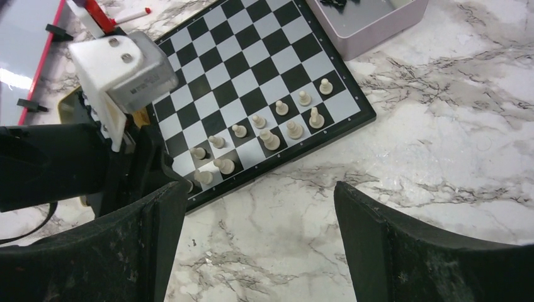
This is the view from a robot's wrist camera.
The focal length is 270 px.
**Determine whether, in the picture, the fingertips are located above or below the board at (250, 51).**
The fingertips appear below the board at (250, 51) in the picture.

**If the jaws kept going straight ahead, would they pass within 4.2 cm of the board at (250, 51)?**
no

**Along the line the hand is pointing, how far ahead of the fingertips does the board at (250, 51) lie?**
10.8 in from the fingertips.

